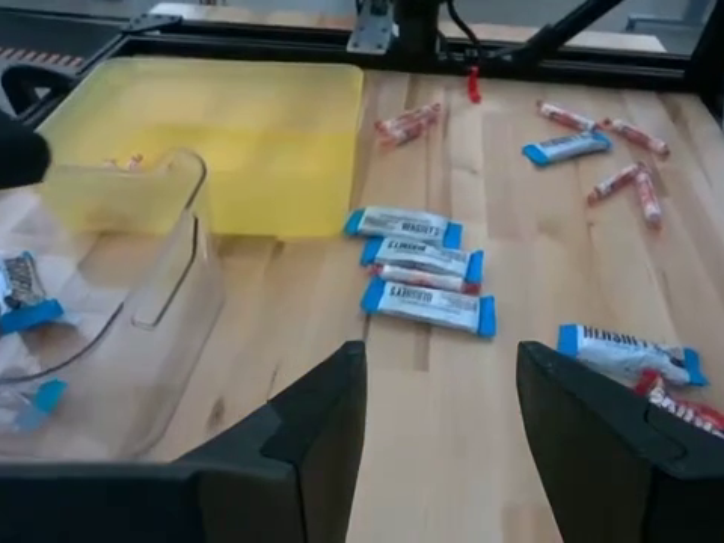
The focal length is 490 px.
[request] How far back from the lens is the spot at pixel (668,445)? (in cm)
[reply] Approx. 5.9 centimetres
[request] What's the depth of the spot at pixel (269,141) in this frame? (in cm)
[reply] Approx. 51.3 centimetres
[request] Does the spot at pixel (646,100) appear deeper in the image than the spot at pixel (79,349)?
[reply] Yes
[request] the depth at the spot at pixel (397,59)? (in cm)
[reply] Approx. 61.4 centimetres
[request] Which is closer: the spot at pixel (445,119), the spot at pixel (706,300)?
[reply] The spot at pixel (706,300)
